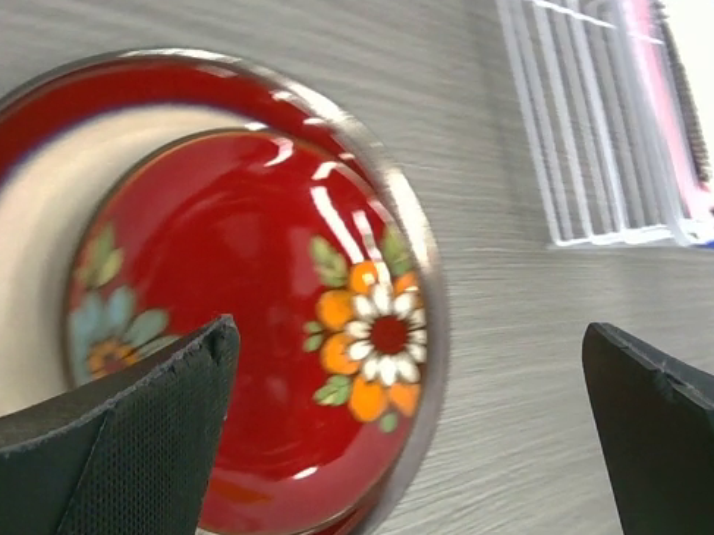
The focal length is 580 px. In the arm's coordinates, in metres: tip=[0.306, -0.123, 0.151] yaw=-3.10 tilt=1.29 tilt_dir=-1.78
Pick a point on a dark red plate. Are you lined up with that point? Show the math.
Dark red plate: pixel (251, 301)
Spot straight below the gripper: (248, 369)
Gap right in the picture ≈ -0.001 m
Gap up in the picture ≈ 0.026 m
Picture right, in the arm's axes = (cos(yaw), sin(yaw)) = (cos(-3.10), sin(-3.10)) = (-0.999, -0.042)
Picture up, in the arm's axes = (-sin(yaw), cos(yaw)) = (0.042, -0.999)
Move = gap right × picture right + gap up × picture up = -0.001 × (-0.999, -0.042) + 0.026 × (0.042, -0.999) = (0.002, -0.026) m
Goal = tip + move = (0.306, -0.123) + (0.002, -0.026) = (0.308, -0.149) m
Distance to move = √(0.002² + (-0.026)²) = 0.026 m
Lined up (within 0.02 m)? 0.026 ≥ 0.02, so no
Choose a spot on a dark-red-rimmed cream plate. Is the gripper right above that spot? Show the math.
Dark-red-rimmed cream plate: pixel (16, 271)
Spot straight below the gripper: (248, 369)
Gap right in the picture ≈ -0.079 m
Gap up in the picture ≈ 0.024 m
Picture right, in the arm's axes = (cos(yaw), sin(yaw)) = (cos(-3.10), sin(-3.10)) = (-0.999, -0.042)
Picture up, in the arm's axes = (-sin(yaw), cos(yaw)) = (0.042, -0.999)
Move = gap right × picture right + gap up × picture up = -0.079 × (-0.999, -0.042) + 0.024 × (0.042, -0.999) = (0.080, -0.021) m
Goal = tip + move = (0.306, -0.123) + (0.080, -0.021) = (0.386, -0.144) m
Distance to move = √(0.080² + (-0.021)²) = 0.083 m
Lined up (within 0.02 m)? 0.083 ≥ 0.02, so no
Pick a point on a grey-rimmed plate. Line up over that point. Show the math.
Grey-rimmed plate: pixel (437, 346)
Spot straight below the gripper: (248, 369)
Gap right in the picture ≈ 0.097 m
Gap up in the picture ≈ 0.019 m
Picture right, in the arm's axes = (cos(yaw), sin(yaw)) = (cos(-3.10), sin(-3.10)) = (-0.999, -0.042)
Picture up, in the arm's axes = (-sin(yaw), cos(yaw)) = (0.042, -0.999)
Move = gap right × picture right + gap up × picture up = 0.097 × (-0.999, -0.042) + 0.019 × (0.042, -0.999) = (-0.096, -0.023) m
Goal = tip + move = (0.306, -0.123) + (-0.096, -0.023) = (0.210, -0.146) m
Distance to move = √((-0.096)² + (-0.023)²) = 0.099 m
Lined up already (within 0.02 m)? 0.099 ≥ 0.02, so no
